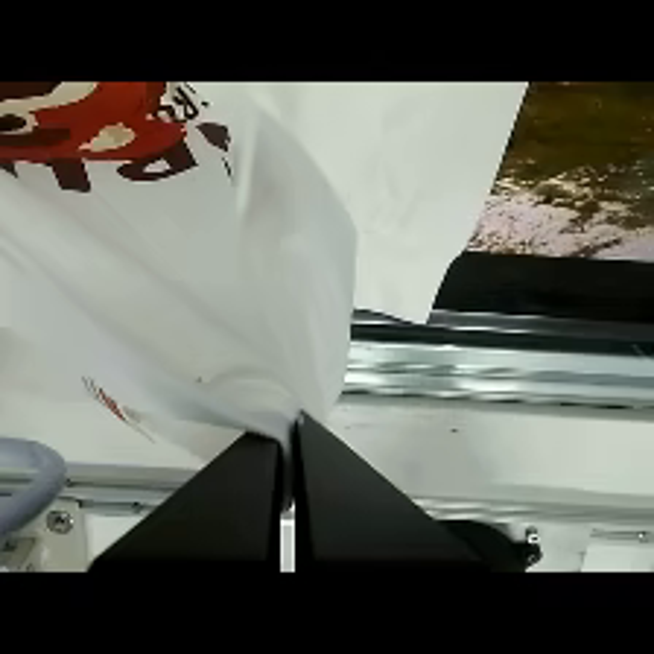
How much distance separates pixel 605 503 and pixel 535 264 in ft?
0.62

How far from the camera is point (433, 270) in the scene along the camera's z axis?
0.42 m

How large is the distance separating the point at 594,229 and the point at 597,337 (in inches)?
2.87

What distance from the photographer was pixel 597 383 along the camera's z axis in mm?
451

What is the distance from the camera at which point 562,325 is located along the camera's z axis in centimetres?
43.7

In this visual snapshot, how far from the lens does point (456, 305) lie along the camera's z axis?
435 mm

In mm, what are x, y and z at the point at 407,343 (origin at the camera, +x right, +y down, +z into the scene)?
(83, -13, 447)

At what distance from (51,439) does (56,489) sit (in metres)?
0.04

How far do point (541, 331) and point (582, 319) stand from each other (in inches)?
1.02

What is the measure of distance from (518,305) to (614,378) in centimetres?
8.6

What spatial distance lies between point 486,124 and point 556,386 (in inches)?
7.16

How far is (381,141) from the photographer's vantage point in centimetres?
39.0

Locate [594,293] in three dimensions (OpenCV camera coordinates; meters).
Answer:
(0.198, -0.044, 0.427)

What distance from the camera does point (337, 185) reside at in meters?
0.40

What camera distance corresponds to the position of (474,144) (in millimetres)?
390

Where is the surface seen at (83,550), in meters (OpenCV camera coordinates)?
(-0.148, 0.140, 0.496)

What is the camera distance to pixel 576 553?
1.603ft

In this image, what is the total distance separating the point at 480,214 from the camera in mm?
408
